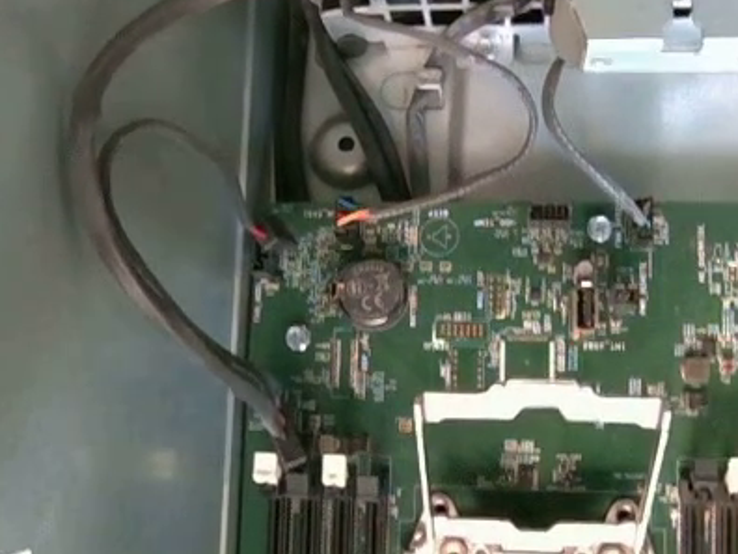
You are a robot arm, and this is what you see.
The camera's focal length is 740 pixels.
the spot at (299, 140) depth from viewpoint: 26.8 cm
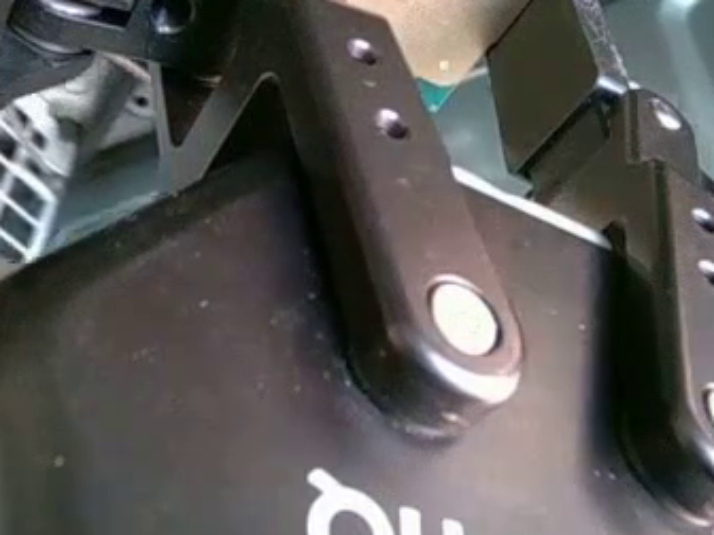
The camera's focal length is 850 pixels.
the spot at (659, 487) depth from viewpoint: 6.9 cm
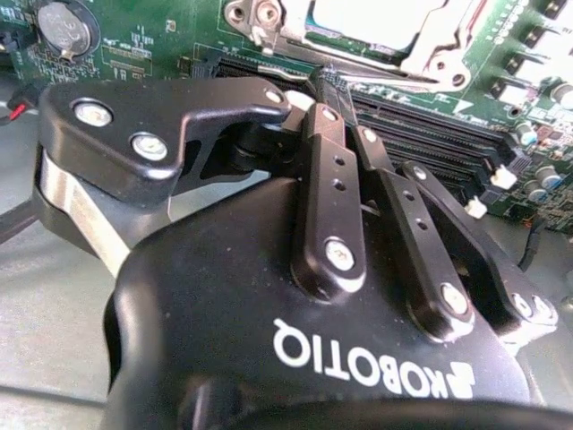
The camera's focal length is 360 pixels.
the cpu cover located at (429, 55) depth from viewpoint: 13.6 cm
